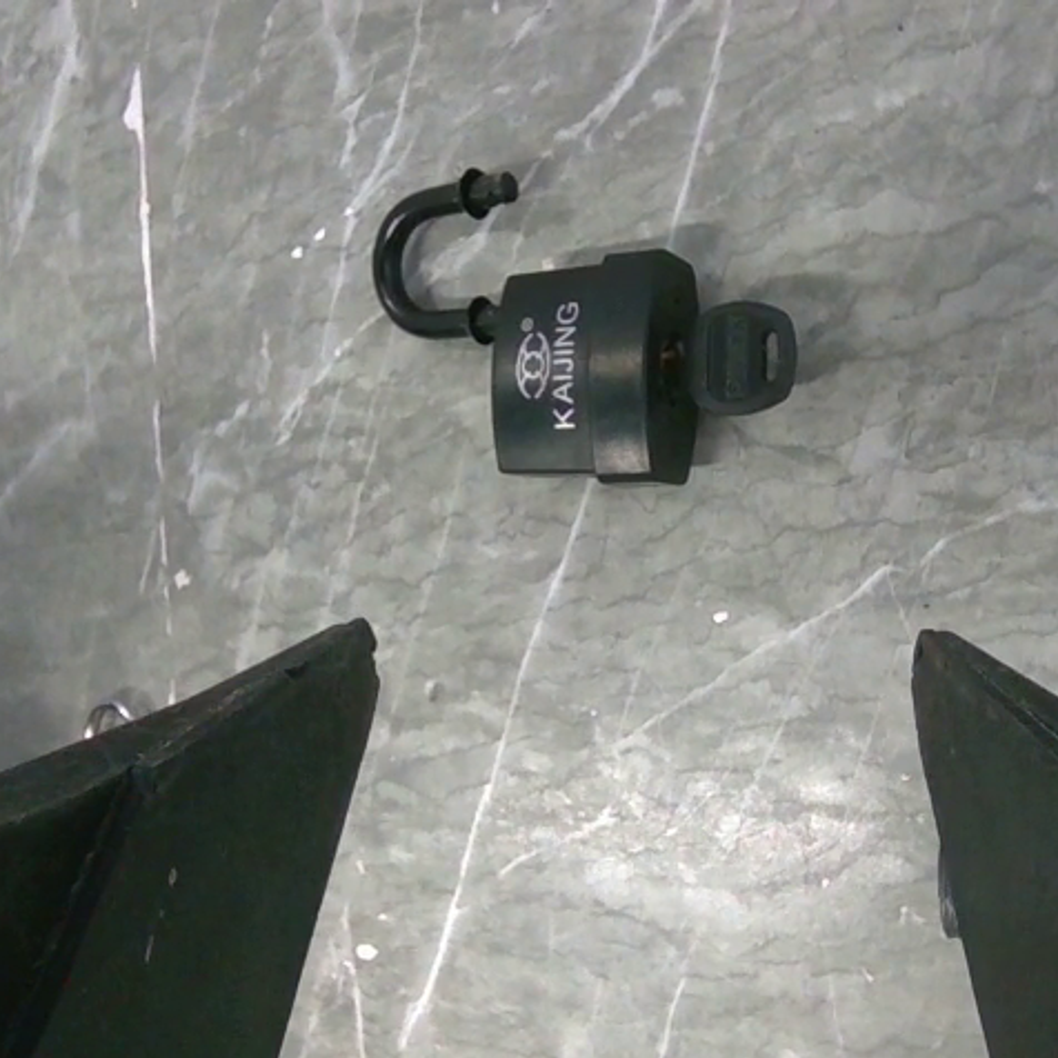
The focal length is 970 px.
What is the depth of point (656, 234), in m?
0.26
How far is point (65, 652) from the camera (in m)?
0.36
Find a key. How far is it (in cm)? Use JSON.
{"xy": [745, 356], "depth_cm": 22.5}
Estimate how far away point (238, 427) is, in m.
0.32
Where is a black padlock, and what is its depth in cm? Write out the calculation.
Pixel: (592, 394)
Opposite edges: (504, 472), (612, 253)
Span in pixels = √((612 − 504)² + (472 − 253)²) = 244 px
True span ≈ 6.2 cm
Depth = focal length × true span ÷ span in pixels = 970 × 6.2 ÷ 244 = 24.6 cm
